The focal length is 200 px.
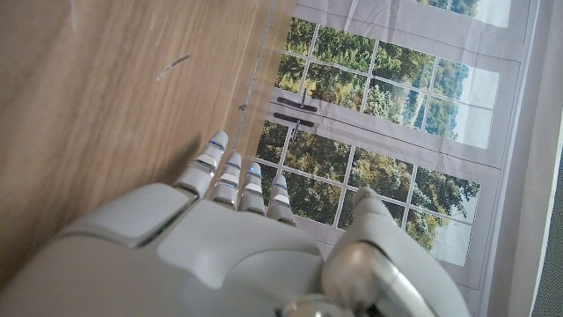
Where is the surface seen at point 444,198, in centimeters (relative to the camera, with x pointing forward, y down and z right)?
(58.8, 9.2, 48.0)

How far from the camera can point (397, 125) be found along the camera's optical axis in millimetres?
601

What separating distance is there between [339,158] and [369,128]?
12.7 centimetres

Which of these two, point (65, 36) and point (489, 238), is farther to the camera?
point (489, 238)

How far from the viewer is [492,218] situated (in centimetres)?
58.4

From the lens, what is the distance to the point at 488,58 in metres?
0.621

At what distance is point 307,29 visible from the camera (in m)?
0.625

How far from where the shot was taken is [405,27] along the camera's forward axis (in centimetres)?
62.8

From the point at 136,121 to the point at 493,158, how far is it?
34.14 inches

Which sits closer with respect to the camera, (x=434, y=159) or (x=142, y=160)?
(x=142, y=160)

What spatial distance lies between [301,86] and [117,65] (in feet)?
1.845

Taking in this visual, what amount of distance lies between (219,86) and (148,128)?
0.345 ft

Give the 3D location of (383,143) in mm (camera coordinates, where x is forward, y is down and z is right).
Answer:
(595, -60, 301)

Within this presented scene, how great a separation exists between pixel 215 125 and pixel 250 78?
0.433 ft

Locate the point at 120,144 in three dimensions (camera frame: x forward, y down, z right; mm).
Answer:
(101, -10, -85)

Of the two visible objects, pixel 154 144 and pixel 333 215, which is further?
pixel 333 215

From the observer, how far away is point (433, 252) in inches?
22.70

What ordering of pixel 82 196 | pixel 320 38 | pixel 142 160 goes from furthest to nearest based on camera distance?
pixel 320 38, pixel 142 160, pixel 82 196

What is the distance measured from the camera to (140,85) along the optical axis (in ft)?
0.342

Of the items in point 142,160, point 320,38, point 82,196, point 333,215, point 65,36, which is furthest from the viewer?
point 320,38

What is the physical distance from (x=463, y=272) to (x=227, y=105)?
0.768 meters

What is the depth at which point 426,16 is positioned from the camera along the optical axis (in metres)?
0.630

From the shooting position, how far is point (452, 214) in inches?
23.03
